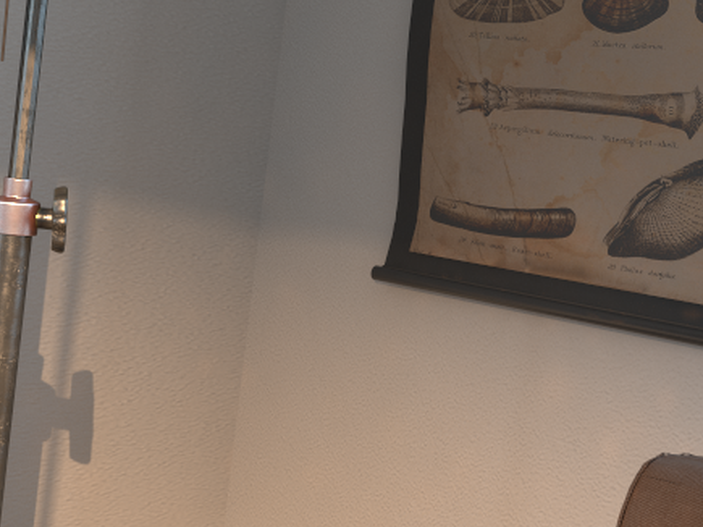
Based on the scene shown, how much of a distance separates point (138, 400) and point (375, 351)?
1.30ft

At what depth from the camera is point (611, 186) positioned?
201 centimetres

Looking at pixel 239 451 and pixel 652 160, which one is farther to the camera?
pixel 239 451

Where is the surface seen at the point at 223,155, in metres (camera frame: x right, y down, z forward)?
(-0.21, -0.18, 2.43)

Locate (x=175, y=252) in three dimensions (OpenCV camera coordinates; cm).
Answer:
(-29, -2, 238)

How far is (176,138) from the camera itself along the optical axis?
7.71ft

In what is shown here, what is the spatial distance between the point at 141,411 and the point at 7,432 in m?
1.18

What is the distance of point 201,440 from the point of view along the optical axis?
2.49m

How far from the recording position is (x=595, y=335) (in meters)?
2.07

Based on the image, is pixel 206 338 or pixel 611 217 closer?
pixel 611 217

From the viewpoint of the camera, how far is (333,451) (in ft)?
7.87

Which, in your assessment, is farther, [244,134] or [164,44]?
[244,134]

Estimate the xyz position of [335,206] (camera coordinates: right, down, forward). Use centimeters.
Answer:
(-3, -10, 240)

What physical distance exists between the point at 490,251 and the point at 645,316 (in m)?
0.28

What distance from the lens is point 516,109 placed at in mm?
2118

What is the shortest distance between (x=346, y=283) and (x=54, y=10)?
64cm

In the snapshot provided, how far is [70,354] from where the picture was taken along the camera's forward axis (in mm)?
2258

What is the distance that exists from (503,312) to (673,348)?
29cm

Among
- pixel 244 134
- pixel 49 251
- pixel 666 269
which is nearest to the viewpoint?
pixel 666 269

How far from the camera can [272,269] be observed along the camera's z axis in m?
2.50

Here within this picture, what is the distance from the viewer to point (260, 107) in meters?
2.48

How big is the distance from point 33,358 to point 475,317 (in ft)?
2.21

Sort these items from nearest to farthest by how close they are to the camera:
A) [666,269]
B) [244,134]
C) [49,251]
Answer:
1. [666,269]
2. [49,251]
3. [244,134]
